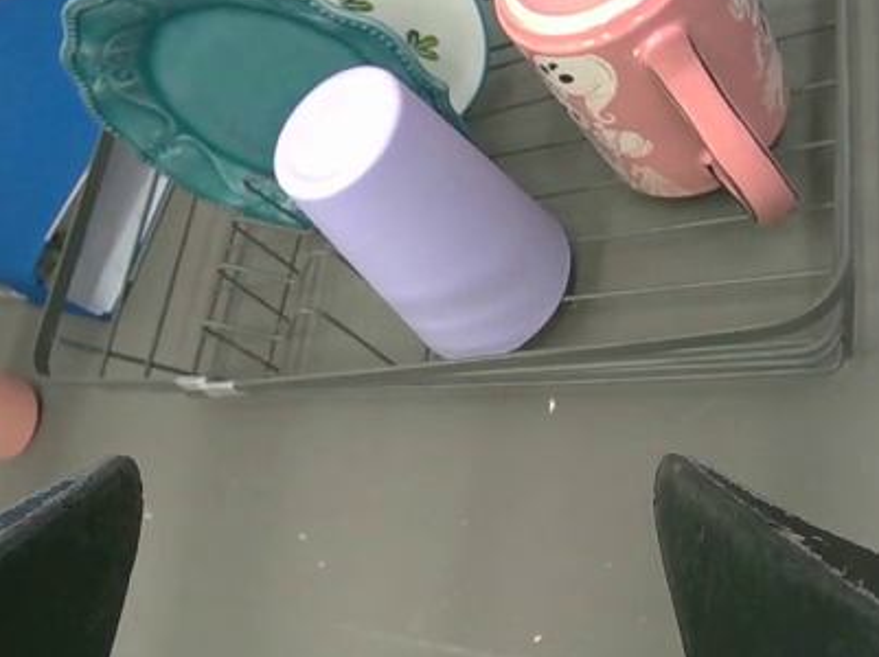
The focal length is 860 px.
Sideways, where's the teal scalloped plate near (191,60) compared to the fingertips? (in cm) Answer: 10.5 to the left
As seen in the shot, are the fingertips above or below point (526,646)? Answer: Above.
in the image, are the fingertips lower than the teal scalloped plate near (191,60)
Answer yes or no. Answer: Yes.
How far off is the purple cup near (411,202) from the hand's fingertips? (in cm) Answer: 19.2
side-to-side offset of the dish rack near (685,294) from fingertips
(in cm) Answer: 12.6 to the right
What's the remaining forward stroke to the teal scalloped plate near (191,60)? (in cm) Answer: 29.6
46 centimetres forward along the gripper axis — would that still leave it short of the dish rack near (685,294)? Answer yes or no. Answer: No.
